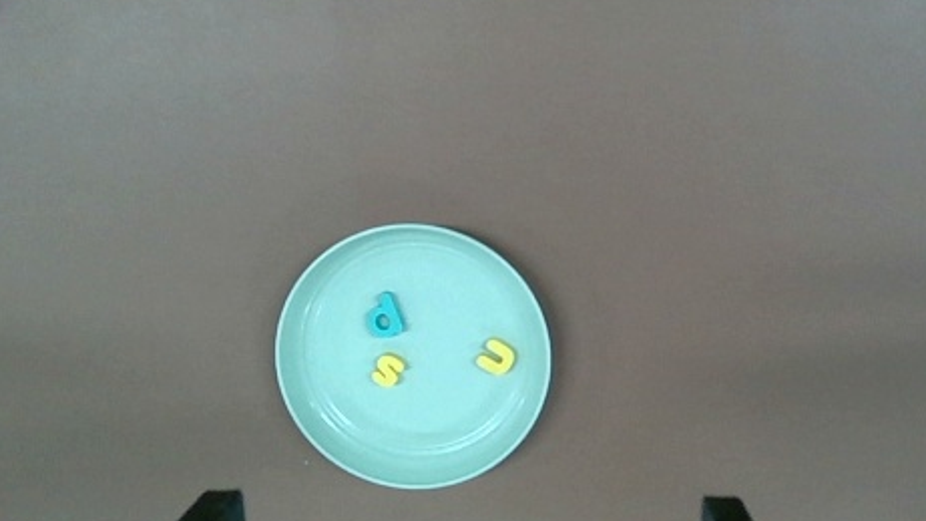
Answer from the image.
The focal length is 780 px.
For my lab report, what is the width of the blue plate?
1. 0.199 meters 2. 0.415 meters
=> 1
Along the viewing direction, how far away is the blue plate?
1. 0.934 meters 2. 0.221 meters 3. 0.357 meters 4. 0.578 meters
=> 4
